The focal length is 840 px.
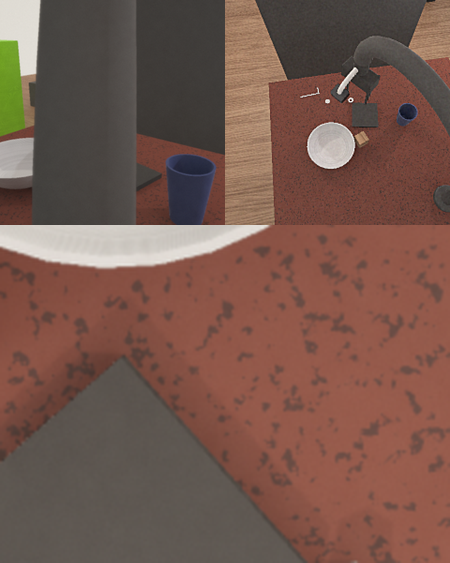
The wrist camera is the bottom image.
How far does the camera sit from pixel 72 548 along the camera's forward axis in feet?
0.945

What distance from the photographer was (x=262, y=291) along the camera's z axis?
0.285 meters

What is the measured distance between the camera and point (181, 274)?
283 millimetres

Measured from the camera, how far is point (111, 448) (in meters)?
0.283

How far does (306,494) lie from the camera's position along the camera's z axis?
0.296m

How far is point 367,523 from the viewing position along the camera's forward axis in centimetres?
29.8

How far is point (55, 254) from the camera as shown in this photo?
23.5 centimetres
